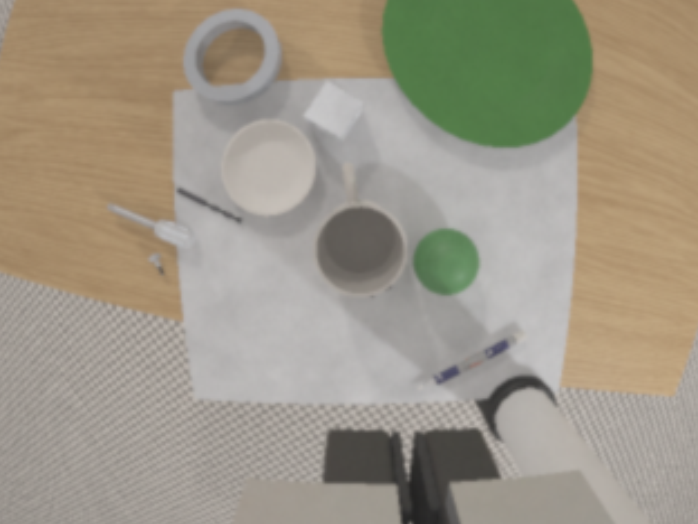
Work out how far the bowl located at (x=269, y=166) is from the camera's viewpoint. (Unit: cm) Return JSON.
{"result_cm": 43.5}
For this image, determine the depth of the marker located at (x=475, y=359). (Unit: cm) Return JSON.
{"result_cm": 45.9}
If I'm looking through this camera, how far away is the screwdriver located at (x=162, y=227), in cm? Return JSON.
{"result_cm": 43.1}
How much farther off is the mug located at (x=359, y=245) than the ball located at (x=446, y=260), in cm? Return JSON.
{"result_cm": 6.1}
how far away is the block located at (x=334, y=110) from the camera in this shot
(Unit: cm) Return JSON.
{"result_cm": 38.8}
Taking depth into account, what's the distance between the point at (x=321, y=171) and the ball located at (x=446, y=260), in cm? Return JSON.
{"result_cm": 15.9}
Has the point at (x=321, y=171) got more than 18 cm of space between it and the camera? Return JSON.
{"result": true}
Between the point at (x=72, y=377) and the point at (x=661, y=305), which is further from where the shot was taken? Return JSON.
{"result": "point at (x=72, y=377)"}
